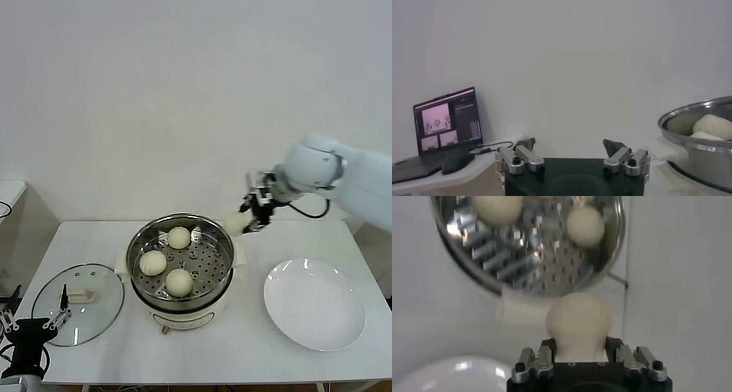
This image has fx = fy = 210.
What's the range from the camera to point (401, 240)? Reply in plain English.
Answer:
Judging by eye, point (401, 240) is 42.3 cm from the camera.
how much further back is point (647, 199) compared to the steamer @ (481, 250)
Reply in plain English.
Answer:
From the camera, point (647, 199) is more distant than the steamer @ (481, 250) by 28.6 cm.
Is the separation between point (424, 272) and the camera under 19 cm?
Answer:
No
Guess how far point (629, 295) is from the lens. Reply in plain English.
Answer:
Seen from the camera, point (629, 295) lies at a depth of 59.3 cm.
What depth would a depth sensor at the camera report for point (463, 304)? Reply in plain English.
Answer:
Point (463, 304) has a depth from the camera of 44.8 cm.
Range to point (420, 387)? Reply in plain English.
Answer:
The distance between the lens and point (420, 387) is 39.3 cm.
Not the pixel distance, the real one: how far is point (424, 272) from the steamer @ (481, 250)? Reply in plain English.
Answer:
Measured point to point, point (424, 272) and the steamer @ (481, 250) are 19.4 cm apart.
